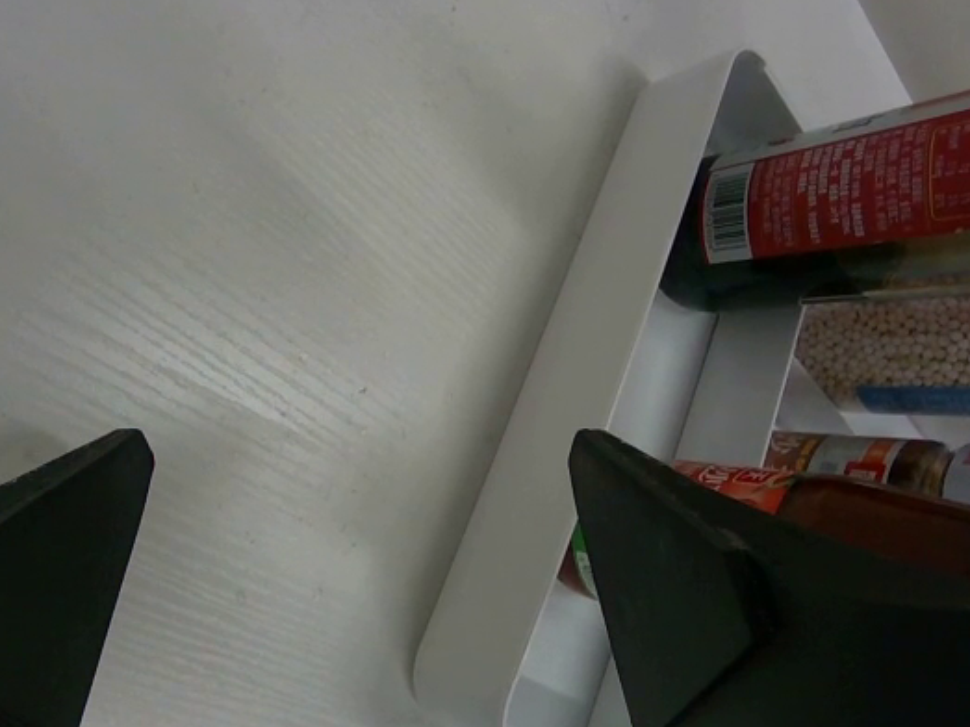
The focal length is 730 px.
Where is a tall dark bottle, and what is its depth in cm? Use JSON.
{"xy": [868, 206], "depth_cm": 22.7}
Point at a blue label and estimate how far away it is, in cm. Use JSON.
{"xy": [894, 401], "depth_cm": 30.1}
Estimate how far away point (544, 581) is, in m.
0.205
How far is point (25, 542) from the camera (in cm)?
10.1
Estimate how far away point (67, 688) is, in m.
0.114
